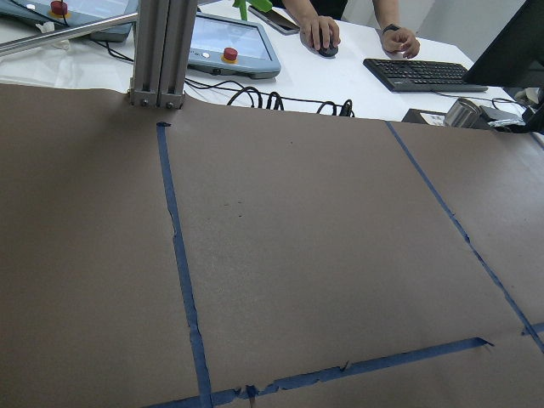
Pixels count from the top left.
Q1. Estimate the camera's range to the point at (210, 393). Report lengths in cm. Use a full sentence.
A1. The camera is separated from the point at (210, 393) by 31.4 cm.

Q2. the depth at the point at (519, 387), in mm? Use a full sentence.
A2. From where the picture was taken, the point at (519, 387) is about 410 mm away.

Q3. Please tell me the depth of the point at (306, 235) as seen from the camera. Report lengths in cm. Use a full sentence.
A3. The depth of the point at (306, 235) is 46.2 cm.

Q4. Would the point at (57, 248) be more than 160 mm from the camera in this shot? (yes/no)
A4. yes

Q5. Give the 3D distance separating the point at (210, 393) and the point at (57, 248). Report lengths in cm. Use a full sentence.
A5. The 3D distance between the point at (210, 393) and the point at (57, 248) comes to 18.7 cm.

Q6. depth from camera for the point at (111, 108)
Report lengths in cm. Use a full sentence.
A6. The estimated depth of the point at (111, 108) from the camera is 50.4 cm.

